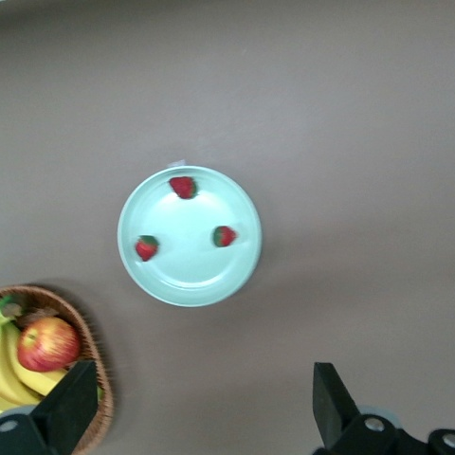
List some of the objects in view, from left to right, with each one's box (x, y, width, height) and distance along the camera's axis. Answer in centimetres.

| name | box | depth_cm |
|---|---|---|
| yellow banana | [3, 323, 64, 73] | 50.9 |
| red apple | [17, 317, 64, 55] | 48.8 |
| light blue plate | [118, 166, 144, 141] | 53.7 |
| red strawberry | [135, 235, 24, 27] | 51.0 |
| red strawberry | [169, 176, 28, 23] | 50.1 |
| red strawberry | [212, 226, 25, 21] | 51.4 |

